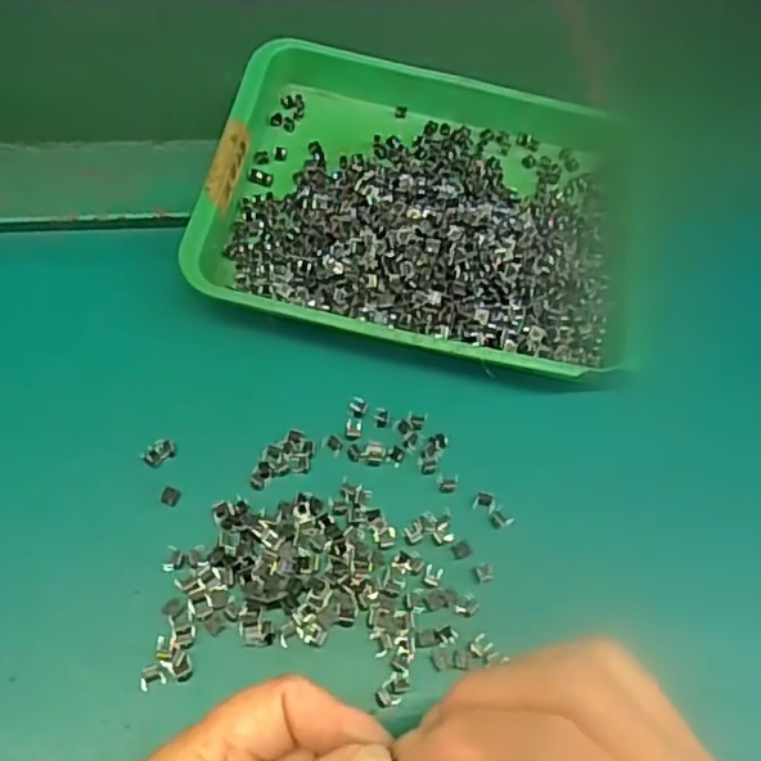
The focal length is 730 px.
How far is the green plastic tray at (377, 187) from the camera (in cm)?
36.8
